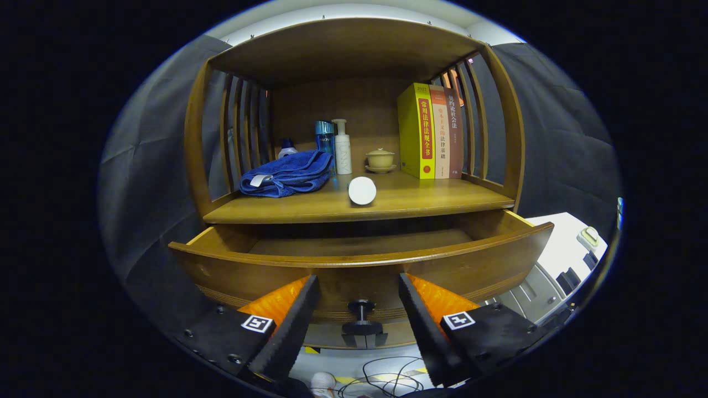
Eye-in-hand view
<question>Quick one: the white cylinder narrower than 2cm? Answer yes or no.</question>
<answer>No</answer>
<question>what move in the camera's directions, left/right, up/down and forward/back, gets the white pump bottle at pixel <343, 148> to where the folded blue towel at pixel <287, 174> is? In cm, please.</question>
<answer>left: 9.3, down: 12.3 and back: 17.4</answer>
<question>In the camera's frame, what displacement brings the white cylinder at pixel <362, 190> to where the small lidded cup at pixel <380, 159> is? Give left/right, up/down and forward/back. In cm, please.</question>
<answer>right: 5.4, up: 12.4 and forward: 24.0</answer>
<question>Relative to the camera, is the white cylinder closer or farther than the wooden drawer at pixel <365, 262>?</question>
<answer>farther</answer>
<question>From the camera's viewpoint, does the white cylinder sit closer or farther than the blue bottle at pixel <324, 136>?</question>
<answer>closer</answer>
<question>To get to the wooden drawer at pixel <365, 262>, does the white pump bottle at pixel <343, 148> need to travel up or down in the frame?</question>
<answer>down</answer>
